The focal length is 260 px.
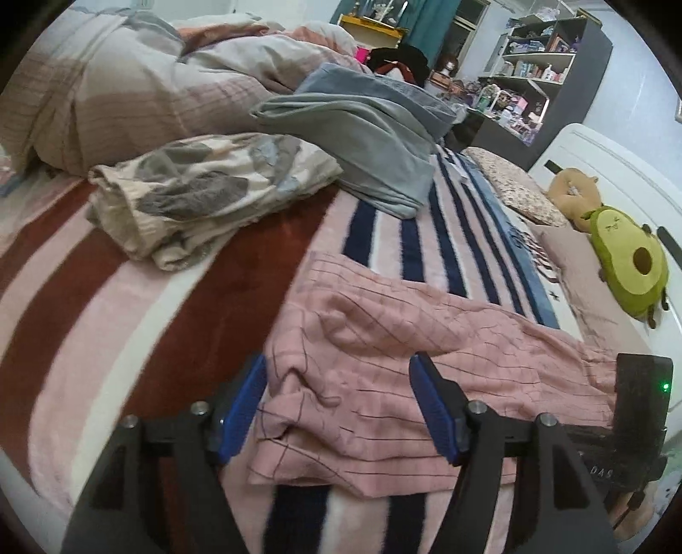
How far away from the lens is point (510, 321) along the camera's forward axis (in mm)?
278

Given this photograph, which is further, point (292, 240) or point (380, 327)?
point (292, 240)

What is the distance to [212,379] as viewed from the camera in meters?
0.151

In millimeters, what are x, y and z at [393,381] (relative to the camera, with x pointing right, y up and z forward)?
(40, -69, 180)

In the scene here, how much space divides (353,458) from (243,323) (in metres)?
0.124

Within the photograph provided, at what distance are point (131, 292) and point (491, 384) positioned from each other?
12.66 inches

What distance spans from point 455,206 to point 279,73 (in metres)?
0.497

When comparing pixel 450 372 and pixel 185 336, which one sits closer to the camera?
pixel 185 336

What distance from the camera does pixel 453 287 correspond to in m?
0.313

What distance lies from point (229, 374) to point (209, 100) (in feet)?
1.222

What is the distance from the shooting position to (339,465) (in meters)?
0.130

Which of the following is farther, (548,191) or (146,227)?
(548,191)

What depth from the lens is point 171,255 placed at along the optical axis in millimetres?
185

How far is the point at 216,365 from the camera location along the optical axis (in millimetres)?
159

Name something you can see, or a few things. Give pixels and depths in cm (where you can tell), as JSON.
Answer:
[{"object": "striped blanket", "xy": [128, 298], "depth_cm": 15.8}, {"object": "pink checked pants", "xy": [384, 367], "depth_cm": 18.5}, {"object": "avocado plush", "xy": [627, 260]}]

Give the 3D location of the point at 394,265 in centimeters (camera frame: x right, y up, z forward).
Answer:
(6.5, 2.5, 29.9)

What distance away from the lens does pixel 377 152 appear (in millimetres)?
350

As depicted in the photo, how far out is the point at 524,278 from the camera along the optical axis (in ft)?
1.412
